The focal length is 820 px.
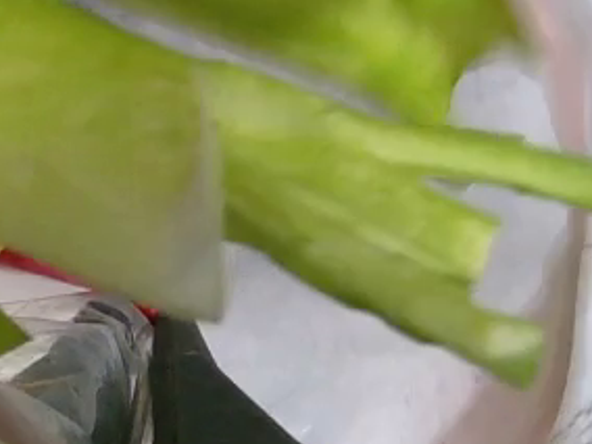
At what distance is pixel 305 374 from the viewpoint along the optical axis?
0.24 meters

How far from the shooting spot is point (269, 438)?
85 mm

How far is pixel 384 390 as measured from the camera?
24.8 centimetres

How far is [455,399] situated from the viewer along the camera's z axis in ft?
0.83

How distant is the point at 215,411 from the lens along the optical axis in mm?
91

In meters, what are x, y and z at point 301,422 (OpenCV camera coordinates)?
(0.001, 0.059, 0.243)

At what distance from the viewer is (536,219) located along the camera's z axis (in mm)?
259

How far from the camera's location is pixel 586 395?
0.26m

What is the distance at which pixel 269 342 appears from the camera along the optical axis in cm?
24.1

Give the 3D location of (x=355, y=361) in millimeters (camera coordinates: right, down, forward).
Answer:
(17, 41, 246)

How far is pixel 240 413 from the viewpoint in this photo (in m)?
0.09

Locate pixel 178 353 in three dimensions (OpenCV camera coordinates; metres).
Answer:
(-0.016, 0.018, 0.111)
